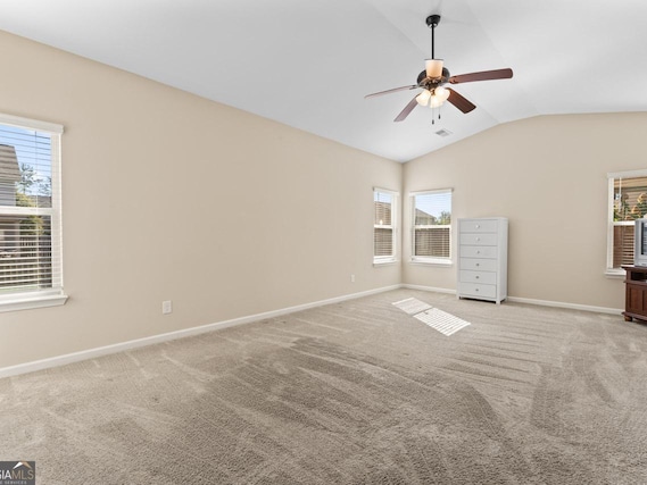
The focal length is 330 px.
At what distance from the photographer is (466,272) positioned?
18.4ft

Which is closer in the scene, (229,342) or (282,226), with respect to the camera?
(229,342)

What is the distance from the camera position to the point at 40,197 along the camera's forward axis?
279 cm

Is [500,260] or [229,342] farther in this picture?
[500,260]

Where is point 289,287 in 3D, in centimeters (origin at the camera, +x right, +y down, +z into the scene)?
(-48, 65, 472)

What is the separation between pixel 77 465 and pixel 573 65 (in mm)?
5140

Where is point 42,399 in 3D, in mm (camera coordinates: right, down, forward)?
(-1922, 1075, 2284)

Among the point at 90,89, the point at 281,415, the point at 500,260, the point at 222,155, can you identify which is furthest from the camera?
the point at 500,260

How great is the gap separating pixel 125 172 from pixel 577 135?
5978 millimetres

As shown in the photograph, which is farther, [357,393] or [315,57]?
[315,57]

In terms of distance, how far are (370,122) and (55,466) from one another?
4.76 m

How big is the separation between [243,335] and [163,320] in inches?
33.3

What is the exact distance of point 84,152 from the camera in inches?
116

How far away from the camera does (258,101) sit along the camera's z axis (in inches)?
155

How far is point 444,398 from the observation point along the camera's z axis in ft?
7.46

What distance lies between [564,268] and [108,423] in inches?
232

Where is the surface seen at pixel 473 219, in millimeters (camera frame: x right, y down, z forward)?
(2523, -381, 5508)

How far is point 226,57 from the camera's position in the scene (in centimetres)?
312

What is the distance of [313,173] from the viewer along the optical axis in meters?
5.05

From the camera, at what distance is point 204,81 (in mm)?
3438

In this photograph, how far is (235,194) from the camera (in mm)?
4049

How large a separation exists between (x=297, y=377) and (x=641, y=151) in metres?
5.35

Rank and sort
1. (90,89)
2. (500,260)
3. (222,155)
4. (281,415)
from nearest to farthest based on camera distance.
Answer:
(281,415), (90,89), (222,155), (500,260)
